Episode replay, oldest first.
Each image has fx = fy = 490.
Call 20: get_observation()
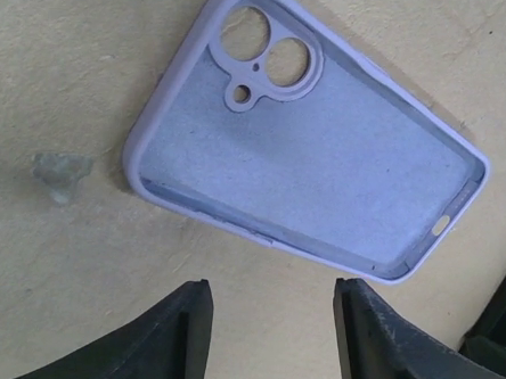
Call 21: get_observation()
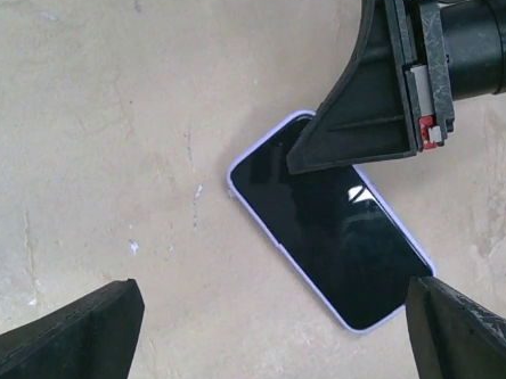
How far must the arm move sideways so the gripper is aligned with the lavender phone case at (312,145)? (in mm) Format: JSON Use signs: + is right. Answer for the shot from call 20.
{"right_mm": 12}
